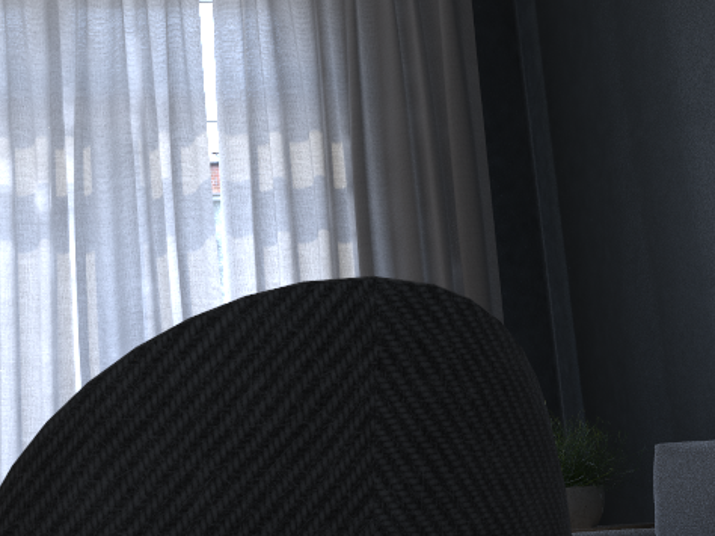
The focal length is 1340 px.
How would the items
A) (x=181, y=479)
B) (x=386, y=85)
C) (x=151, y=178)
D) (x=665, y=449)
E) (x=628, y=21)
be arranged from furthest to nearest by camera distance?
(x=386, y=85) > (x=151, y=178) > (x=628, y=21) > (x=665, y=449) > (x=181, y=479)

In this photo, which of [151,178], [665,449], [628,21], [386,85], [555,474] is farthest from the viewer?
[386,85]

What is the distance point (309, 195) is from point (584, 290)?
0.97 metres

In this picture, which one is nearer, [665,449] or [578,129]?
[665,449]

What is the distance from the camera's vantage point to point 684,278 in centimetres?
377

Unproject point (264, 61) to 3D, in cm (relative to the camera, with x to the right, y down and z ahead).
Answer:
(-32, -72, 461)

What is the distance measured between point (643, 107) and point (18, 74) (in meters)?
2.02

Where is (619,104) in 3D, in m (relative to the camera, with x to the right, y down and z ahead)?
(0.81, -0.50, 4.15)

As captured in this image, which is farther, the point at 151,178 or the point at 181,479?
the point at 151,178

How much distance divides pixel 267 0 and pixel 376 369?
154 inches

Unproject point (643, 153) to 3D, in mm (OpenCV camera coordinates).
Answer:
(847, -342, 3995)

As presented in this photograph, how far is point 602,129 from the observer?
4282 mm

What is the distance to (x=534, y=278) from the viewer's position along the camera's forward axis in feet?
15.8

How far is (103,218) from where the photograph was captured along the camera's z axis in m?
4.38

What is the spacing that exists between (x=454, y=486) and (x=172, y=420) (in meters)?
0.20

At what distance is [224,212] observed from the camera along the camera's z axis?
4478 millimetres

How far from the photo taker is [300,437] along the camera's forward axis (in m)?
0.86

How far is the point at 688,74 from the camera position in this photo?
12.1ft

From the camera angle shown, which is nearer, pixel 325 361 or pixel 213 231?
pixel 325 361

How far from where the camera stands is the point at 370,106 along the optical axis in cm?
465

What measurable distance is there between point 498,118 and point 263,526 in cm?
417

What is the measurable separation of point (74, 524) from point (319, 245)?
12.0 feet

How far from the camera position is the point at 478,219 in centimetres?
461
